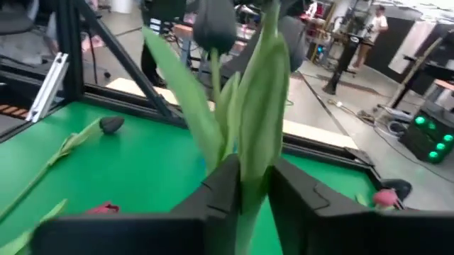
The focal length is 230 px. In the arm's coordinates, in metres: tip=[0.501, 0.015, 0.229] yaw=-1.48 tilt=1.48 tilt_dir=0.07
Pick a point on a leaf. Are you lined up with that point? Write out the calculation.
Leaf: at (185, 86)
Spot straight below the gripper: (248, 164)
Error right in the picture ≈ -0.038 m
Error up in the picture ≈ 0.025 m
Picture right, in the arm's axes = (cos(yaw), sin(yaw)) = (cos(-1.48), sin(-1.48)) = (0.091, -0.996)
Picture up, in the arm's axes = (-sin(yaw), cos(yaw)) = (0.996, 0.091)
Move = error right × picture right + error up × picture up = -0.038 × (0.091, -0.996) + 0.025 × (0.996, 0.091) = (0.021, 0.040) m
Goal = tip + move = (0.501, 0.015) + (0.021, 0.040) = (0.522, 0.055) m
Length of the move = √(0.021² + 0.040²) = 0.045 m
Lined up (within 0.02 m)? 0.045 ≥ 0.02, so no
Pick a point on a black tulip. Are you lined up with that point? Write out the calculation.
Black tulip: at (111, 123)
Spot straight below the gripper: (248, 164)
Error right in the picture ≈ -0.198 m
Error up in the picture ≈ 0.317 m
Picture right, in the arm's axes = (cos(yaw), sin(yaw)) = (cos(-1.48), sin(-1.48)) = (0.091, -0.996)
Picture up, in the arm's axes = (-sin(yaw), cos(yaw)) = (0.996, 0.091)
Move = error right × picture right + error up × picture up = -0.198 × (0.091, -0.996) + 0.317 × (0.996, 0.091) = (0.298, 0.226) m
Goal = tip + move = (0.501, 0.015) + (0.298, 0.226) = (0.799, 0.241) m
Length of the move = √(0.298² + 0.226²) = 0.374 m
Lined up (within 0.02 m)? 0.374 ≥ 0.02, so no
